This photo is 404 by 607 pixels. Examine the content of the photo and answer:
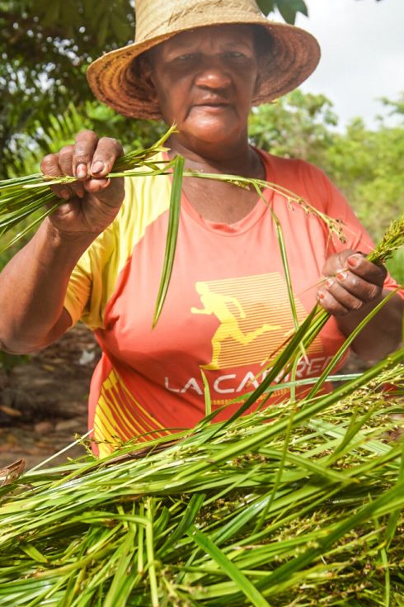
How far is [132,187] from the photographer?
167cm

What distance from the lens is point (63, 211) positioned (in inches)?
45.5

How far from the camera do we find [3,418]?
5.57 meters

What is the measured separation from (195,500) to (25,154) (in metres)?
7.78

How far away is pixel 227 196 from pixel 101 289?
396 mm

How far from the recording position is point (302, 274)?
63.7 inches

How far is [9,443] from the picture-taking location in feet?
17.0

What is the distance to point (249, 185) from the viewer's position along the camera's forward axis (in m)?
1.77

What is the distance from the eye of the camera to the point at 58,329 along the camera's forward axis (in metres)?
1.52

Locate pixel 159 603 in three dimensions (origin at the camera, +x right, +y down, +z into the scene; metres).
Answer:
(-0.04, 0.27, 0.67)

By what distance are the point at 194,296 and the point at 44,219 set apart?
0.42 meters

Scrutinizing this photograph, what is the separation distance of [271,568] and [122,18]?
12.9ft

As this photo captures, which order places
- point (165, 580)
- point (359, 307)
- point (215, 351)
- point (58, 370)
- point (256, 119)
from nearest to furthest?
point (165, 580) → point (359, 307) → point (215, 351) → point (58, 370) → point (256, 119)

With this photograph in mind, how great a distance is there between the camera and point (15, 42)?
20.6 ft

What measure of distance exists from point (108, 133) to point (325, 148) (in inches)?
269

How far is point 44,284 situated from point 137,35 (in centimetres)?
77

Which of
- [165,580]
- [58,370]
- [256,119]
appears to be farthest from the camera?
[256,119]

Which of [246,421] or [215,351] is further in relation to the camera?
[215,351]

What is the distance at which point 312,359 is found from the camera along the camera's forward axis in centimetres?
158

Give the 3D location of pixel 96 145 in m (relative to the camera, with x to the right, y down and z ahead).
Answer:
(-0.16, -0.24, 1.11)

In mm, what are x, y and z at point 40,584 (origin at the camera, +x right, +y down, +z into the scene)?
(-157, 273, 728)

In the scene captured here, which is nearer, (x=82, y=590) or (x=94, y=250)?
(x=82, y=590)
